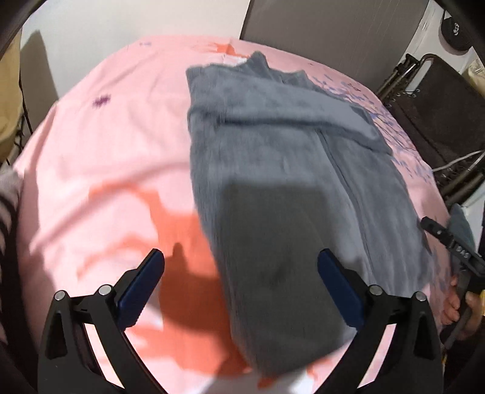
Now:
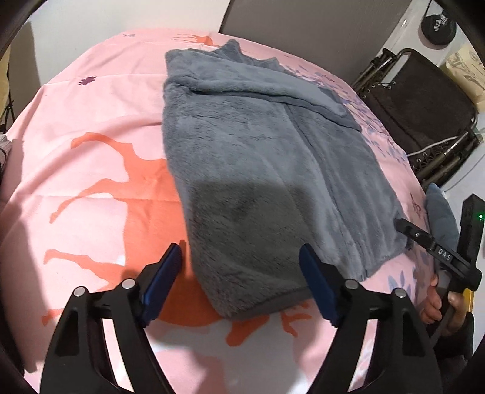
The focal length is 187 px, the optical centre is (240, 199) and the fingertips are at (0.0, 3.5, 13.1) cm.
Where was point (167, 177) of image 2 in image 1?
[200, 236]
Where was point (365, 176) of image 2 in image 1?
[397, 213]
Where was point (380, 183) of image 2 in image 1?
[409, 217]
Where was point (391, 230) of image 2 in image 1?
[415, 271]
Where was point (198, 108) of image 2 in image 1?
[229, 146]
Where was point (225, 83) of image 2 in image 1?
[257, 112]
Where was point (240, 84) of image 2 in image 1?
[273, 114]
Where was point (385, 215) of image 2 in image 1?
[411, 254]
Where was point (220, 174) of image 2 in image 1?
[255, 232]
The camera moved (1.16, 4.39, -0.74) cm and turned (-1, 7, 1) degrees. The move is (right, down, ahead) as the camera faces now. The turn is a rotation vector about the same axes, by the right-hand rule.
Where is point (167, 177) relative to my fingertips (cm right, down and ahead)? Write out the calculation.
Match in image 1: (200, 236)
Lens distortion: small
Without the rotation = (200, 236) rotated by (1, -7, -1) degrees = (176, 235)
Shift in y = 235 - 177 = 58 px
Pixels from centre = 235 - 199 = 36 px
Depth = (focal length * move down - pixels from centre * move ahead) / shift = (187 * 4.39 - 36 * (-0.74)) / 58 = (820.93 - (-26.64)) / 58 = 847.57 / 58 = 14.6 cm
Right of the camera ~ -6.1 cm
Down from the camera ~ -1.8 cm
Offset = (right, down, depth) - fingertips = (-6.1, -1.8, 14.6) - (0.0, 3.5, 13.1) = (-6.1, -5.3, 1.5) cm
Would closing now pinch that exact spot? no
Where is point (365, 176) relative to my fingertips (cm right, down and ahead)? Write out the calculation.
Match in image 1: (397, 213)
Lens distortion: too large to triangulate
Depth ~ 22.2 cm
Right of the camera ~ 17.8 cm
Down from the camera ~ -3.2 cm
Offset = (right, down, depth) - fingertips = (17.8, -3.2, 22.2) - (0.0, 3.5, 13.1) = (17.8, -6.7, 9.1) cm
Would closing now pinch that exact spot? no
